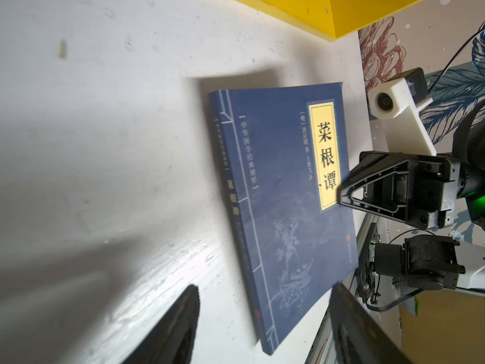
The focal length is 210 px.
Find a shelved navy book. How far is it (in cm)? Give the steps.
Position in the image: (280, 128)
Edges: (275, 88), (297, 323)
Apparent size = √((297 − 275)² + (323 − 88)²) = 236 px
True size ≈ 18.4 cm
Depth = focal length × true size ÷ apparent size = 210 × 18.4 ÷ 236 = 16.4 cm
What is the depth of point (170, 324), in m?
0.07
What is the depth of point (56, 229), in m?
0.08
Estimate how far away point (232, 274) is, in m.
0.15
